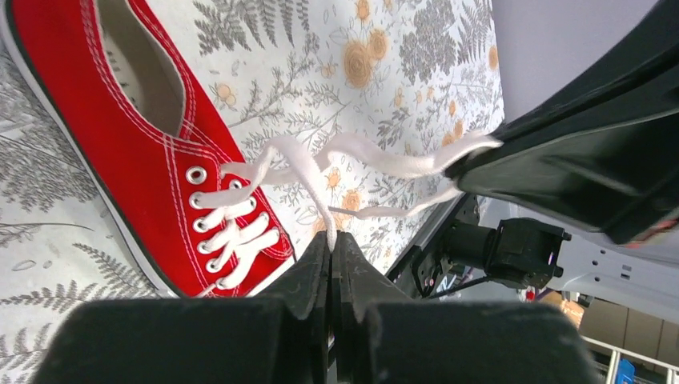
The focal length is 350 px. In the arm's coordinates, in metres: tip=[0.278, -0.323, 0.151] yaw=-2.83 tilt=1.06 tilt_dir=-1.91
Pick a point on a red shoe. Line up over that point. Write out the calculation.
Red shoe: at (114, 84)
Spot straight below the gripper: (235, 217)
Error right in the picture: about -0.061 m
Error up in the picture: about 0.067 m
Picture right, in the arm's axes = (cos(yaw), sin(yaw)) = (cos(-2.83), sin(-2.83)) = (-0.952, -0.307)
Picture up, in the arm's axes = (-sin(yaw), cos(yaw)) = (0.307, -0.952)
Move = error right * picture right + error up * picture up = -0.061 * (-0.952, -0.307) + 0.067 * (0.307, -0.952) = (0.079, -0.045) m
Goal = tip + move = (0.278, -0.323) + (0.079, -0.045) = (0.357, -0.368) m
Distance to move = sqrt(0.079^2 + (-0.045)^2) = 0.091 m
Lined up already (within 0.02 m)? 0.091 >= 0.02, so no
